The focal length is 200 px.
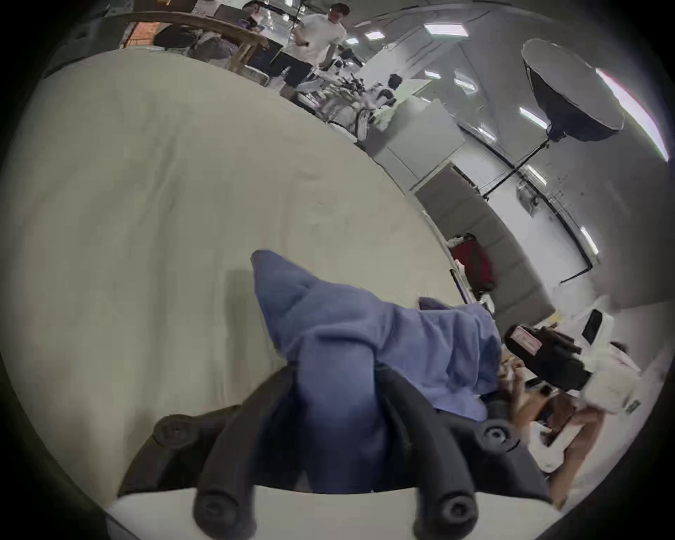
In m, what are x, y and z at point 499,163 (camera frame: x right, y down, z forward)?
(5.509, -3.677, 4.741)

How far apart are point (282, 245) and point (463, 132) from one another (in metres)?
9.472

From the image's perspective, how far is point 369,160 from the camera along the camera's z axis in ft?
2.869

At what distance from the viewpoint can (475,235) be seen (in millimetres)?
926

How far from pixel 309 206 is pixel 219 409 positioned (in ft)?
0.700

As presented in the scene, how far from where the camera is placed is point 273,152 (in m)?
0.247

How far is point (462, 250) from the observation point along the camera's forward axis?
2.874 ft

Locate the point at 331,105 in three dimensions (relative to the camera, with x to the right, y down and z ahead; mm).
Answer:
(-130, -3131, 2963)

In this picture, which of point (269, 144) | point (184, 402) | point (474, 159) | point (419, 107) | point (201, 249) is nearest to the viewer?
point (184, 402)

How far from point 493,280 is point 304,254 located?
103.8 centimetres

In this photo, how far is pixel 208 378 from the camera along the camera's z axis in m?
0.074

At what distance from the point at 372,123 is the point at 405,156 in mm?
783

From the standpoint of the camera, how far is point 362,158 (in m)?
0.770

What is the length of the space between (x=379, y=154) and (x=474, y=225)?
8.169ft

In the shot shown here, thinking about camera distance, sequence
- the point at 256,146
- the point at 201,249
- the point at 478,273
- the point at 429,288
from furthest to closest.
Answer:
the point at 478,273 > the point at 429,288 > the point at 256,146 > the point at 201,249

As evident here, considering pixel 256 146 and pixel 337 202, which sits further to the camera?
pixel 337 202

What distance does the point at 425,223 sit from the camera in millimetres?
817

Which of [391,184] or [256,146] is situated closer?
[256,146]

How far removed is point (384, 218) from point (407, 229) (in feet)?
0.438

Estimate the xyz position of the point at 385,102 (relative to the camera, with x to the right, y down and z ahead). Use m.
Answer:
(0.649, -2.296, 2.048)

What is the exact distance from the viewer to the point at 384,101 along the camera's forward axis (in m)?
2.031

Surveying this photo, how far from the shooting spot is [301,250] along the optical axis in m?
0.174

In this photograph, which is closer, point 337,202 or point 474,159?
point 337,202
